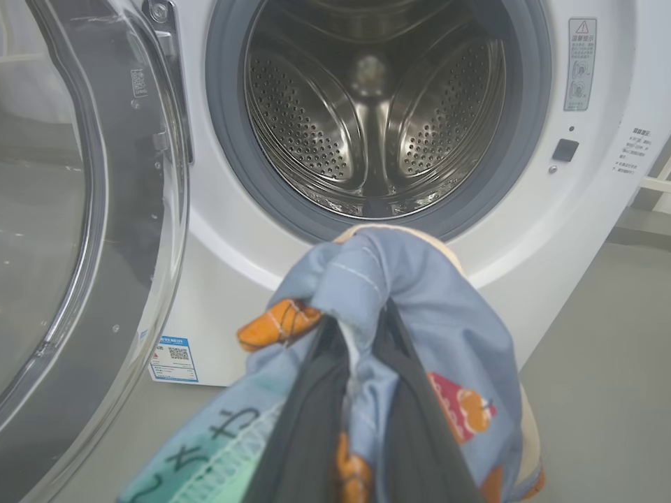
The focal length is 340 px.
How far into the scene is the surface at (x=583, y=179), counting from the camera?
Depth: 34.2 centimetres.
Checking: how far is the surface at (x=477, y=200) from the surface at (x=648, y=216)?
I get 140.9 centimetres.
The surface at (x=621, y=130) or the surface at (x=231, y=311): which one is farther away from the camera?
It would be the surface at (x=231, y=311).
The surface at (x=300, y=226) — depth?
40.8 centimetres.
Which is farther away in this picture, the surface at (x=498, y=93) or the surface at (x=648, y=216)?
The surface at (x=648, y=216) is further.
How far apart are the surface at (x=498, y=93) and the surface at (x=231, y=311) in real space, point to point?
The distance is about 40.1 centimetres.
